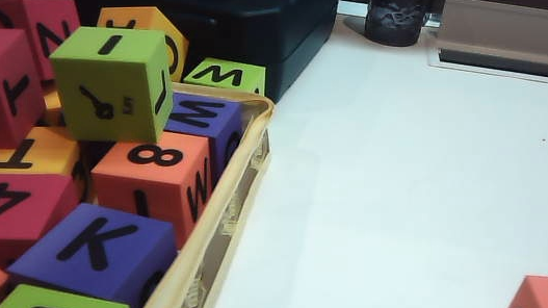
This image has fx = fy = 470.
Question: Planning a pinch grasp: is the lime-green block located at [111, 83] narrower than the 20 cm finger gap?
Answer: yes

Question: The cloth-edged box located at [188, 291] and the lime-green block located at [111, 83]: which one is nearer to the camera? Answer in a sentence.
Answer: Comparing the cloth-edged box located at [188, 291] with the lime-green block located at [111, 83], the nearer to the camera is the cloth-edged box.

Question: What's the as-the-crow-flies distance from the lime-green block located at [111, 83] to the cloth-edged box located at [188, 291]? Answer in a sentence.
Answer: The vector from the lime-green block located at [111, 83] to the cloth-edged box located at [188, 291] has a length of 4.9 in.

